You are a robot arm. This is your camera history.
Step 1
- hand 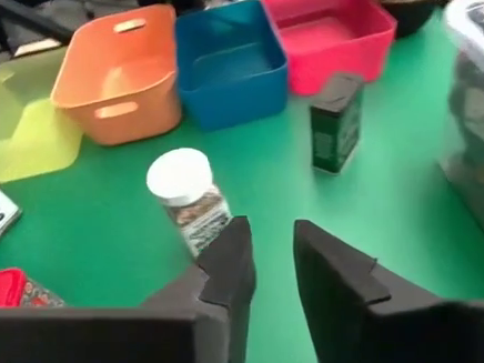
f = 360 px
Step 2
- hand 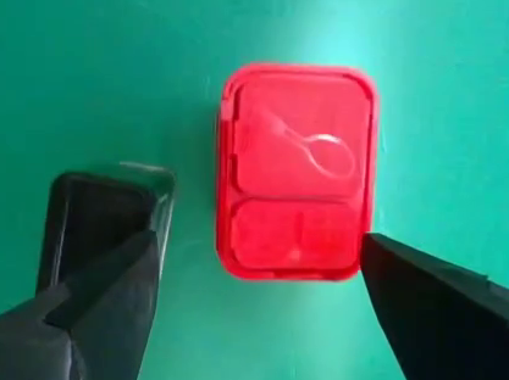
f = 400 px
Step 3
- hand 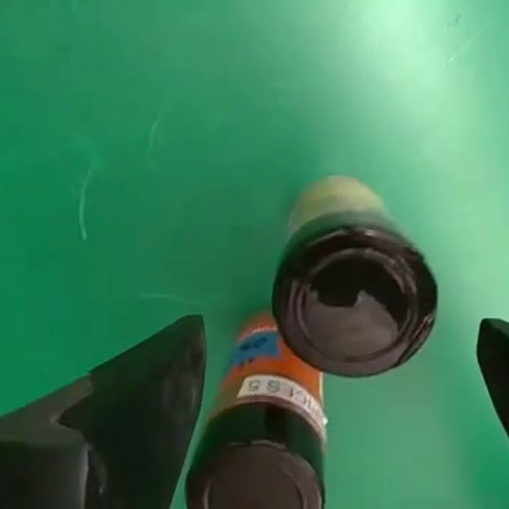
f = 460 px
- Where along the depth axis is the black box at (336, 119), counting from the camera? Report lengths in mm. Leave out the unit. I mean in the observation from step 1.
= 310
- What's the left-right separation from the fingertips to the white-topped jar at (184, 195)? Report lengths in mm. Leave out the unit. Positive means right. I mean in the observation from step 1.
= -47
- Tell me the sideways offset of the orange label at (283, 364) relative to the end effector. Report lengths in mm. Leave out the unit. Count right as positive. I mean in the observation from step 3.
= -17
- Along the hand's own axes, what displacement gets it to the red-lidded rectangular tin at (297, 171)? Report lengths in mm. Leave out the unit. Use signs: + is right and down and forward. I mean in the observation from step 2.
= [10, -19, 10]
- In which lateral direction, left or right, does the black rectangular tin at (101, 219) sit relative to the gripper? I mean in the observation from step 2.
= left
